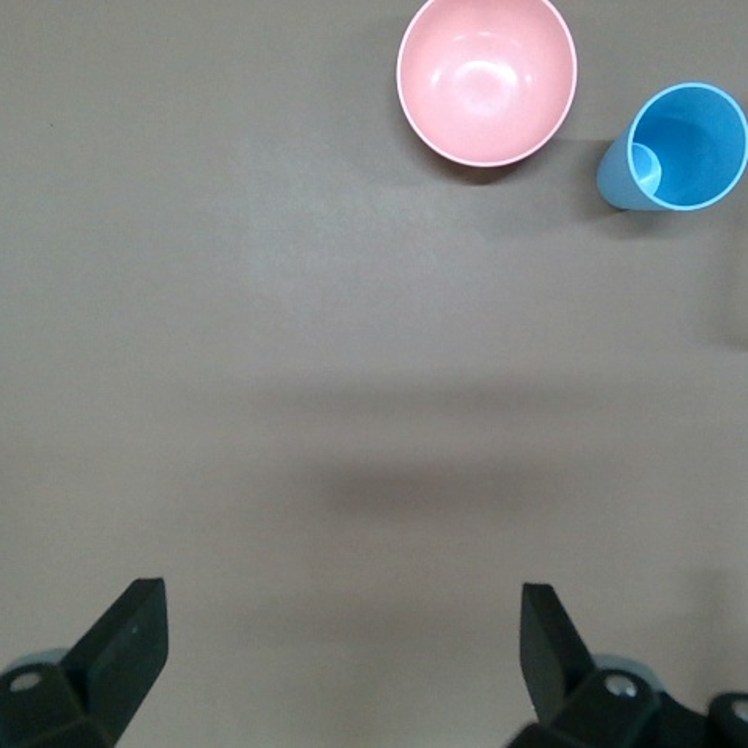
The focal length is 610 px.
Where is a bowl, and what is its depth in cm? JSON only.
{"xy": [486, 70], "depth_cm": 48.3}
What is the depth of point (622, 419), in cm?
54.1
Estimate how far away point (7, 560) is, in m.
0.566
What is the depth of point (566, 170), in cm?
51.0
